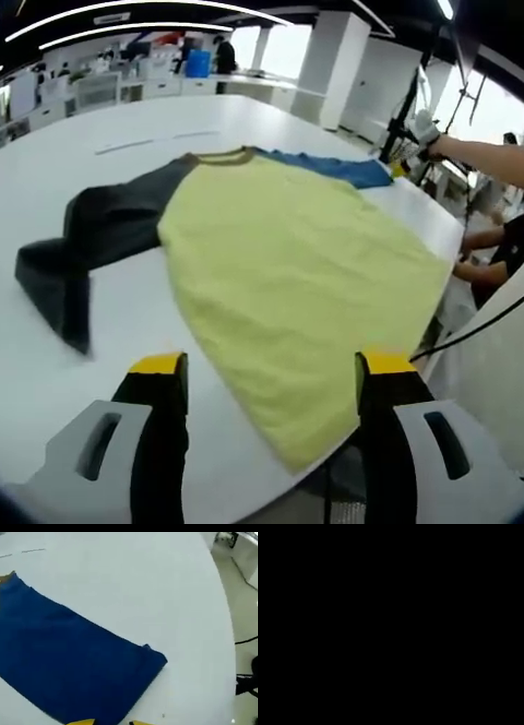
**Question:** How far is the blue sleeve at pixel (66, 658) from pixel (208, 623)? A rough figure will do.
**Answer:** roughly 7 inches

**Question:** Between pixel (63, 704) and pixel (88, 630), what's the distance? A rough figure will do.
**Answer:** About 3 inches apart.

**Question:** Let me know whether pixel (13, 651) is farther from the camera than 3.6 inches. Write 1 for yes and 0 for no.
**Answer:** 1

